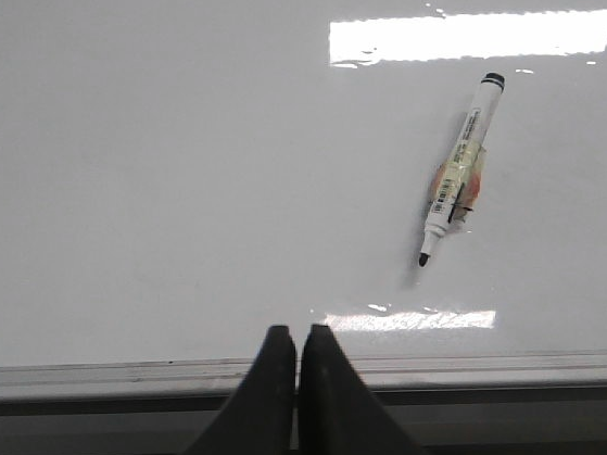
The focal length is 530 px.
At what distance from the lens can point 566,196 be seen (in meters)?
0.361

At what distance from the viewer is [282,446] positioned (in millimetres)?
73

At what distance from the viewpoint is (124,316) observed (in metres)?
0.327

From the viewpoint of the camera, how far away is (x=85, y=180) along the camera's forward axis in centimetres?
34.6

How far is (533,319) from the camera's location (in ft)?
1.115

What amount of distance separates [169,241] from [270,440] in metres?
0.279

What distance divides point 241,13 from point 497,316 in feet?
0.892

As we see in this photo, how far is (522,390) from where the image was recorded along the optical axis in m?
0.329

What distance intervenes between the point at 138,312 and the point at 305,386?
0.254m

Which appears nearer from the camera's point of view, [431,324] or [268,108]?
[431,324]

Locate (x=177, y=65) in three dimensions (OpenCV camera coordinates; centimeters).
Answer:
(-8.8, -11.3, 37.1)

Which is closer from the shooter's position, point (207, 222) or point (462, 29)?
point (207, 222)

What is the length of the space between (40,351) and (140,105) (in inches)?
6.58

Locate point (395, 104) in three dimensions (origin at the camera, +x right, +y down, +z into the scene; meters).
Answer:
(0.064, -0.086, 0.371)

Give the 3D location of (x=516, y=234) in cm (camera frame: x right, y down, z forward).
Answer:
(13.9, 0.4, 35.3)

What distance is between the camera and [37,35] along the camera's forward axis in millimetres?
372

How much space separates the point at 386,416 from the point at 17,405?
0.306 m

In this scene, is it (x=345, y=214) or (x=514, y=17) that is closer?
(x=345, y=214)

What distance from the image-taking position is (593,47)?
1.276 feet

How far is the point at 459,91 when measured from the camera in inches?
14.82

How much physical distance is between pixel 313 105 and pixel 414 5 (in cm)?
11.1
